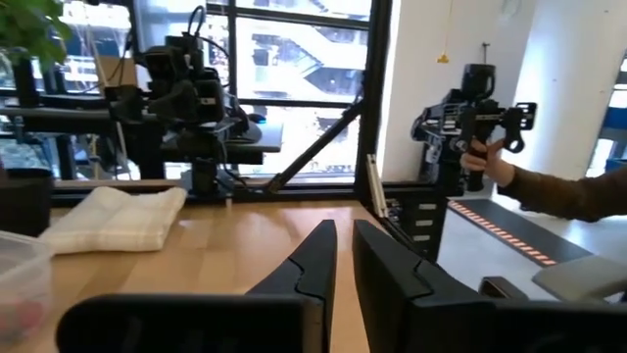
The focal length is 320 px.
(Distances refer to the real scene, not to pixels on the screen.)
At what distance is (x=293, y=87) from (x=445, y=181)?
8.456 feet

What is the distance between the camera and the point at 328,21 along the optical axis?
9.866 feet

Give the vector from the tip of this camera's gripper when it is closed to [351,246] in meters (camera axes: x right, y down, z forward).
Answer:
(0.050, 0.096, 0.436)

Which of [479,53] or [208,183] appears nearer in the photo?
[208,183]

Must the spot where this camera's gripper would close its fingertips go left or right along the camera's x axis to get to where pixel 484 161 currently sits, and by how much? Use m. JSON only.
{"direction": "right", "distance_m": 0.318}

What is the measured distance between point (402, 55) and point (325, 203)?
240.4 centimetres

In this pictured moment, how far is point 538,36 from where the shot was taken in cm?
274.7

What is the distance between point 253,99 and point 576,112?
3004 mm

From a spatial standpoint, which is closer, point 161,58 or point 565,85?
point 161,58

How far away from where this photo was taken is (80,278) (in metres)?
0.413

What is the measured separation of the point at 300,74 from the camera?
311.7 centimetres

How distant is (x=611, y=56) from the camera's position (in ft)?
8.786

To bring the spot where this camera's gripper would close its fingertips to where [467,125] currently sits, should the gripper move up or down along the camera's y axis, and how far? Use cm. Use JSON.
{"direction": "up", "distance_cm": 12.5}

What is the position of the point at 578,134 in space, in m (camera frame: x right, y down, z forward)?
(2.402, -0.409, 2.876)

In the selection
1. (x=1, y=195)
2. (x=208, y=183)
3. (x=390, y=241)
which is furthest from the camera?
(x=208, y=183)

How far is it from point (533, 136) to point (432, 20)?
1.458 m

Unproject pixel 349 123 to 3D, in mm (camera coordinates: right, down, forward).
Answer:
(72, -124, 699)

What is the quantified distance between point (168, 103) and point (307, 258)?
1.606ft

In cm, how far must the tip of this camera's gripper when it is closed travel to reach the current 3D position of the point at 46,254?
36.4

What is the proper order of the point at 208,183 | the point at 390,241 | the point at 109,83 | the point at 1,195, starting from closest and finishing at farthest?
1. the point at 390,241
2. the point at 1,195
3. the point at 208,183
4. the point at 109,83

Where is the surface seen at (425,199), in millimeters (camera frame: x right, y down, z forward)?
(273, 50, 793)

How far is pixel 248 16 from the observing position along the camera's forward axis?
2922 millimetres

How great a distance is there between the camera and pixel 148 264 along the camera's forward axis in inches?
17.97

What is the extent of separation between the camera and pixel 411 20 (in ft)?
8.577

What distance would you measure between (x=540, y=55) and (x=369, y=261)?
3.518m

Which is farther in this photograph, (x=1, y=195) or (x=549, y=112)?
(x=549, y=112)

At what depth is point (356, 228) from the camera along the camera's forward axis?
3.94 inches
